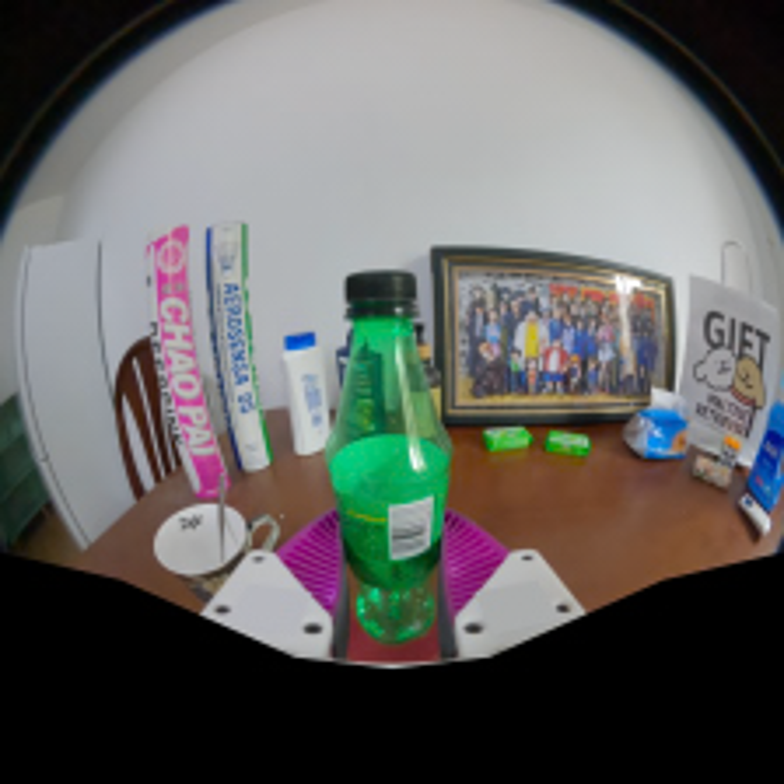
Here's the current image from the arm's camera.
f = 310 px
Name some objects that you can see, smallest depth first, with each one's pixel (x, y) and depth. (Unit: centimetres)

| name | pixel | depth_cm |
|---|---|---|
| white mug | [187, 544] | 21.3 |
| green candy packet | [565, 442] | 45.8 |
| white bottle | [306, 365] | 47.7 |
| green candy packet | [498, 439] | 49.9 |
| framed group photo | [523, 337] | 55.9 |

